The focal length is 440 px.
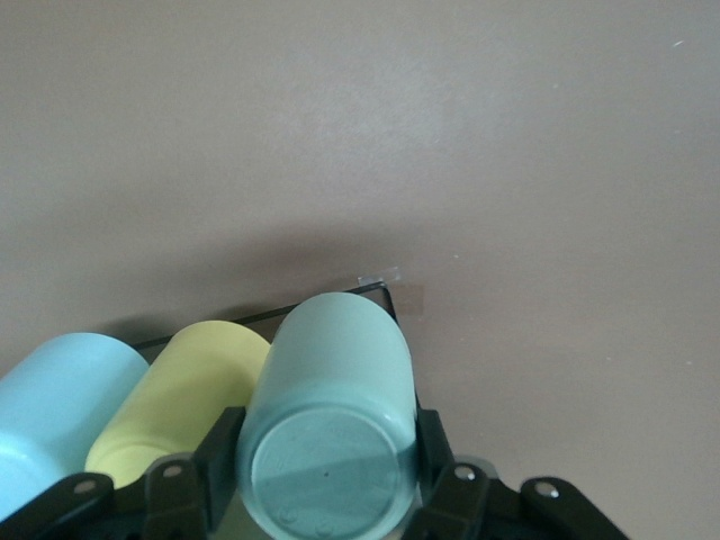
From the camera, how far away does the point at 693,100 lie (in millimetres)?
304

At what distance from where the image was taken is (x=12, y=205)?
29.5cm

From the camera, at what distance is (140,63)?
0.280 metres

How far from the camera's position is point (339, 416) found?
0.133 metres

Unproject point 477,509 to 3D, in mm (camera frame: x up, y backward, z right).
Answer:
(-55, -99, 26)

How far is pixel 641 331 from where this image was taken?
1.112 ft

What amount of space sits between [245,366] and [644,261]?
298mm

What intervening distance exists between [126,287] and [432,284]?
22.1 centimetres

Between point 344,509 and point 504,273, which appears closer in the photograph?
point 344,509

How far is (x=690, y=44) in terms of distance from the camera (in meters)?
0.296

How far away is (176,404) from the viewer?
18.1 centimetres

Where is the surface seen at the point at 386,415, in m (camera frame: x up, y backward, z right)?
(-0.045, -0.135, 0.007)

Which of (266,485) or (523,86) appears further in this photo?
(523,86)

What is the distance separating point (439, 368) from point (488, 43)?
23.4 centimetres

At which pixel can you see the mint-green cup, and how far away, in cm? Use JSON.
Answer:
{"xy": [333, 388], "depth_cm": 13.6}

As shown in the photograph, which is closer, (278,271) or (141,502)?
(141,502)

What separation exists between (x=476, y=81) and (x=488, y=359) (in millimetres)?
203

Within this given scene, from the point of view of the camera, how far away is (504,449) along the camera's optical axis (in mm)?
355
